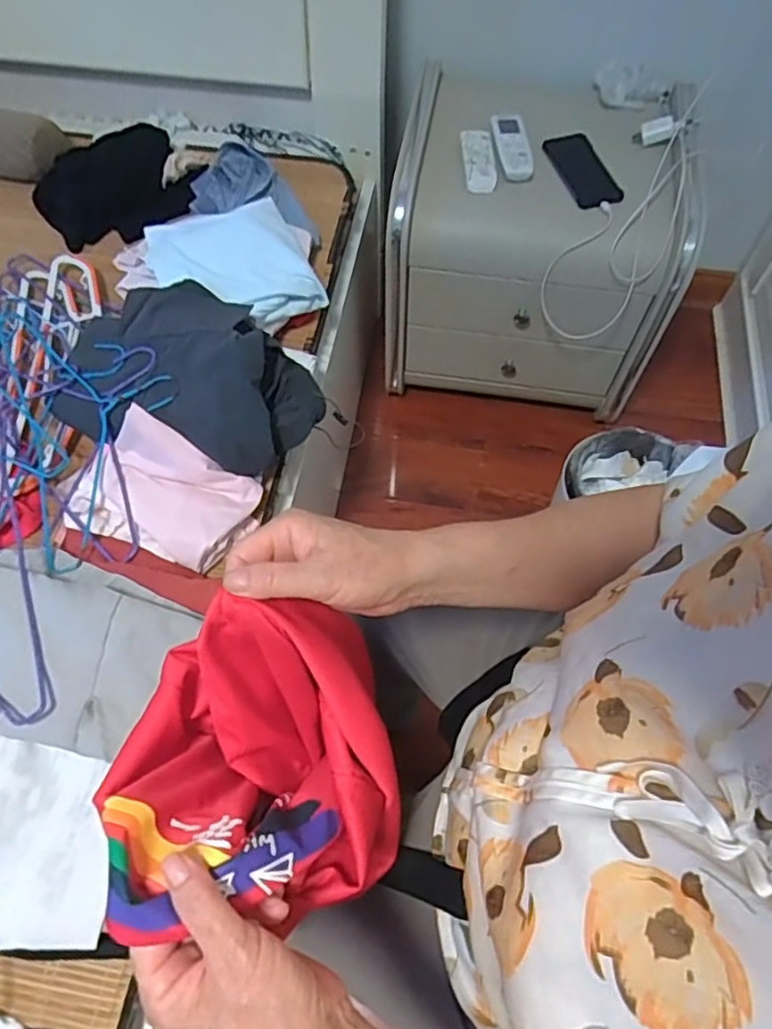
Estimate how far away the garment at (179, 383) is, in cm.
81.7
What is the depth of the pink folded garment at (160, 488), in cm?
76.3
